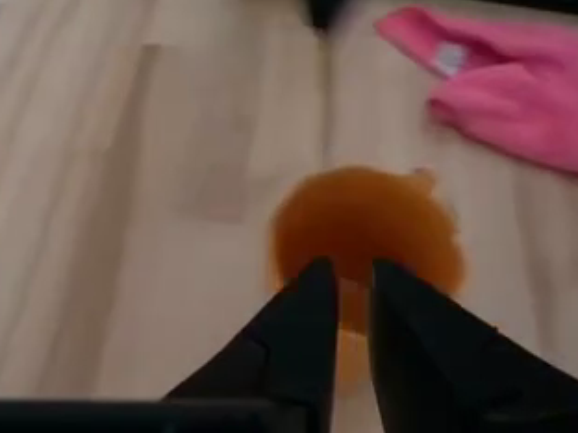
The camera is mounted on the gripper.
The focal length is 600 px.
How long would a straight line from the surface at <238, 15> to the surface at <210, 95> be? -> 9.4 cm.
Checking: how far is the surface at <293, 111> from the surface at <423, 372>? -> 37.1 cm.
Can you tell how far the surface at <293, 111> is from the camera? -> 43.2 cm.
